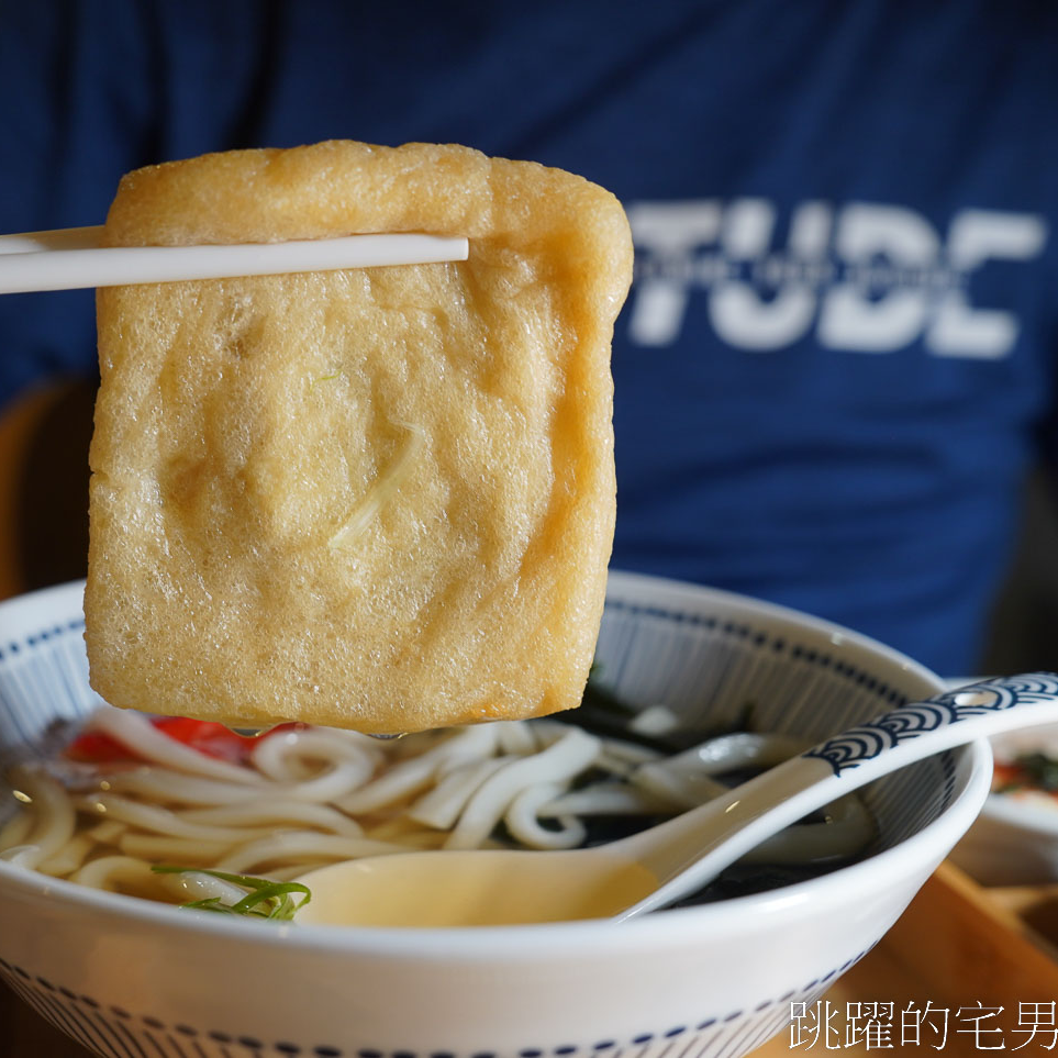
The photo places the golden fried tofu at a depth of 28.6 cm.
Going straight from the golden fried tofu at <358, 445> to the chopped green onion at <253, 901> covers 7.8 cm.
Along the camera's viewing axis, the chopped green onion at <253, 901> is 27.7 cm out.
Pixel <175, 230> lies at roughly 26.9 cm from the camera.
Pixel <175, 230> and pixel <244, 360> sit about 2.6 cm from each other.
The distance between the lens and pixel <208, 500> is 28.4 cm.
